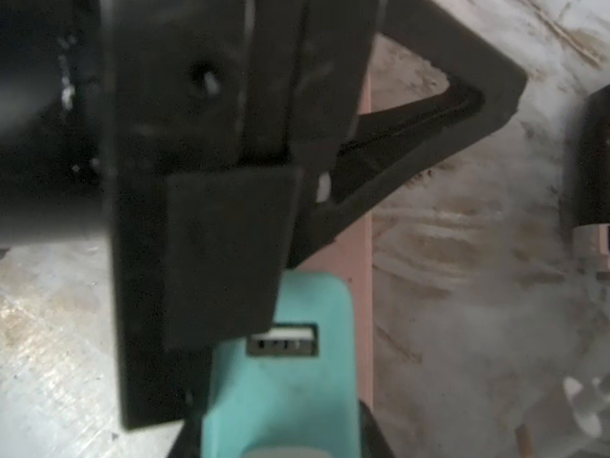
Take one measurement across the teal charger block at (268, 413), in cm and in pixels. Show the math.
Physical size ≈ 2.4 cm
Opposite edges: (206, 413), (359, 413)
Apparent size = 359 − 206 = 153 px
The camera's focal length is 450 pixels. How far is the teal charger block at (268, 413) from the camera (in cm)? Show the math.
Depth = focal length × physical size ÷ apparent size = 450 × 2.4 ÷ 153 = 7.1 cm
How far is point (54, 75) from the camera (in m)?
0.07
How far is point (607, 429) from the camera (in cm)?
15.5
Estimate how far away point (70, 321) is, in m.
0.15
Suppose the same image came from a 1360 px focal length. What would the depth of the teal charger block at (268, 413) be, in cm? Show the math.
Depth = focal length × physical size ÷ apparent size = 1360 × 2.4 ÷ 153 = 21.3 cm
